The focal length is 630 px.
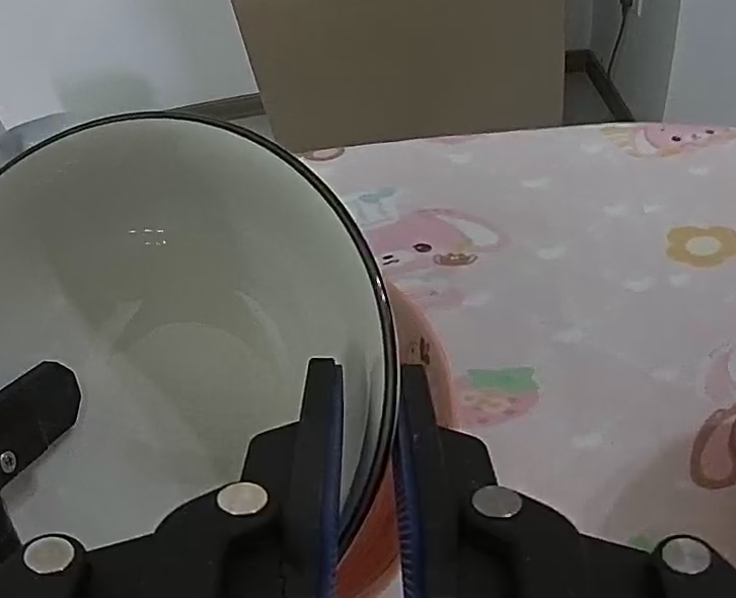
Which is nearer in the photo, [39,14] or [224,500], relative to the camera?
[224,500]

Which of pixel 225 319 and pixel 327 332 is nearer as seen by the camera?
pixel 327 332

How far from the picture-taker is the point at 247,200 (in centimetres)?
13.7

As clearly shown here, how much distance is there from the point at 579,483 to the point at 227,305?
0.400 ft

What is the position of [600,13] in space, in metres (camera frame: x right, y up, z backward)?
(0.576, 0.680, -1.328)

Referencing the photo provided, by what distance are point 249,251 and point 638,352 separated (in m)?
0.145

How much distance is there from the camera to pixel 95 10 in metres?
1.344

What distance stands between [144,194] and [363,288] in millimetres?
64

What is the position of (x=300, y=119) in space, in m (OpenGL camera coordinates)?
(-0.115, 0.305, -1.027)

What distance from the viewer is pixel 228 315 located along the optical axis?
159 millimetres

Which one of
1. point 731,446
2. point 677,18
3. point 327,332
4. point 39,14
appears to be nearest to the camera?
point 327,332

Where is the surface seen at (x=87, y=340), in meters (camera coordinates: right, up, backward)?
(-0.076, -0.013, -0.157)

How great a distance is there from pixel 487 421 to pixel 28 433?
142 millimetres

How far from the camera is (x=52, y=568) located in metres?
0.067

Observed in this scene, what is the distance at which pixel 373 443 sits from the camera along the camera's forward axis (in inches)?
4.34

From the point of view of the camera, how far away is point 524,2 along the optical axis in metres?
0.859

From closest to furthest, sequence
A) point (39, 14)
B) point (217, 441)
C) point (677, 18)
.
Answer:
point (217, 441) < point (677, 18) < point (39, 14)

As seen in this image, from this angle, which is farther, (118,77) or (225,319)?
(118,77)

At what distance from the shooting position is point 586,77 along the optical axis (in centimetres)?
149.8

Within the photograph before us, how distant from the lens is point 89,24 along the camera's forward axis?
1.374m

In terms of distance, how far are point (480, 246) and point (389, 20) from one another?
74.5 cm

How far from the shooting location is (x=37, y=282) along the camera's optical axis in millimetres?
147

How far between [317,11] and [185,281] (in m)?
0.829
